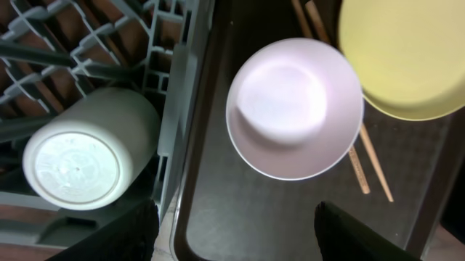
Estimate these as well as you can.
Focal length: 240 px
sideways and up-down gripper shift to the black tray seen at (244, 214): Right: 1.2 cm / down: 12.5 cm
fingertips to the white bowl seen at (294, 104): 17.1 cm
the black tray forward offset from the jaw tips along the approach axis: 12.1 cm
